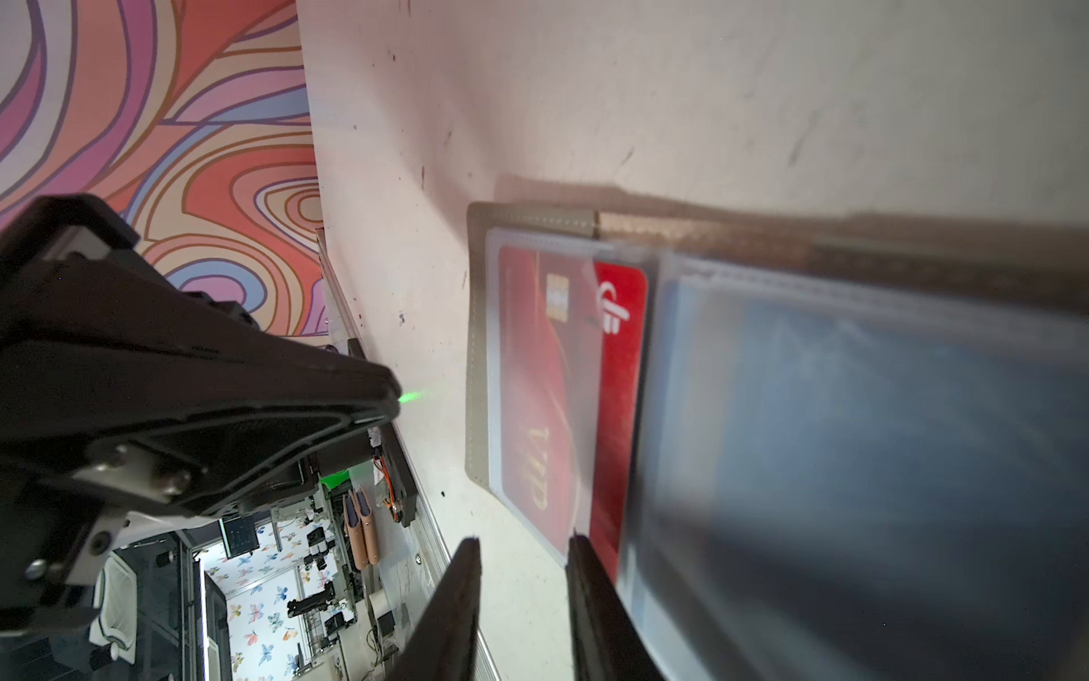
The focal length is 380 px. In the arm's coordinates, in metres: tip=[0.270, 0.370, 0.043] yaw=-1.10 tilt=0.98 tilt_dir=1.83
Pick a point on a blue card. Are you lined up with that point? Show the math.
Blue card: pixel (854, 413)
Spot straight below the gripper: (613, 509)
Error right in the image ≈ 0.048 m
Error up in the image ≈ 0.051 m
Image right, in the arm's axes = (cos(yaw), sin(yaw)) = (cos(-1.10), sin(-1.10)) = (0.454, -0.891)
Image up, in the arm's axes = (-sin(yaw), cos(yaw)) = (0.891, 0.454)
Move = error right · image right + error up · image up = 0.048 · (0.454, -0.891) + 0.051 · (0.891, 0.454) = (0.067, -0.020) m
Target = tip + move = (0.270, 0.370) + (0.067, -0.020) = (0.337, 0.350) m
Length of the move = √(0.067² + (-0.020)²) = 0.070 m
Lined up (within 0.02 m)? 0.070 ≥ 0.02, so no
